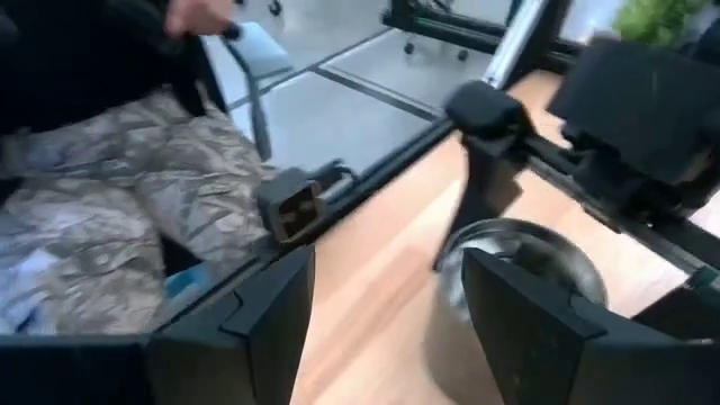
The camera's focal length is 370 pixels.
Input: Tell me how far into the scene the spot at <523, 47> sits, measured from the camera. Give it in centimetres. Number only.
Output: 42.8
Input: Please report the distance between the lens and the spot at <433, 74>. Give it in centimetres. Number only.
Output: 161.4
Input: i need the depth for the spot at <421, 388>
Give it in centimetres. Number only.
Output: 21.9
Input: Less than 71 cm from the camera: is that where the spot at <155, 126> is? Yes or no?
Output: yes
